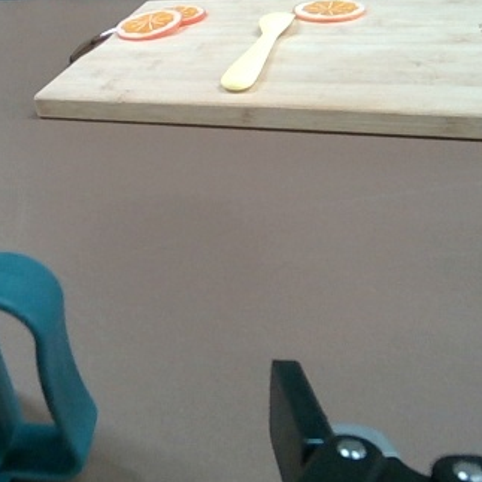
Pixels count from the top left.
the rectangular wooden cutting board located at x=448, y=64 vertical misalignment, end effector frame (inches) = 5 up
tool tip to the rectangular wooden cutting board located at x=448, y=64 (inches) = 13
